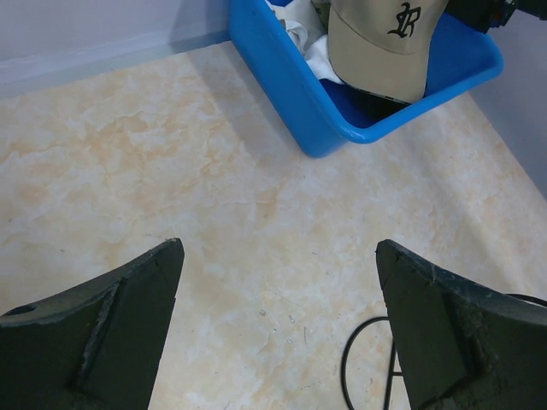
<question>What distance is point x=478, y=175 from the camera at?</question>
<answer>About 62.1 cm from the camera.</answer>
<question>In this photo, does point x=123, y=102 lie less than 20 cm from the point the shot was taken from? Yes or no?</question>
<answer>No</answer>
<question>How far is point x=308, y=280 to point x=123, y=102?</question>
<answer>Just about 32.6 cm.</answer>
